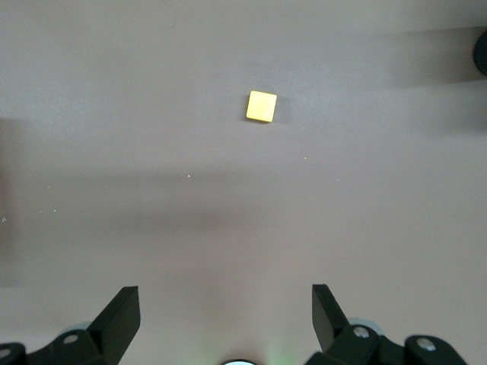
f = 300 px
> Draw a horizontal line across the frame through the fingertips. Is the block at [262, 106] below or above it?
Above
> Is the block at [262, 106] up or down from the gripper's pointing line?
Up
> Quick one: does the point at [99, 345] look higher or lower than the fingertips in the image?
Lower
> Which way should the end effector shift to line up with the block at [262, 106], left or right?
Right
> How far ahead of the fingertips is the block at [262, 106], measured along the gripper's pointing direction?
Approx. 40.7 cm
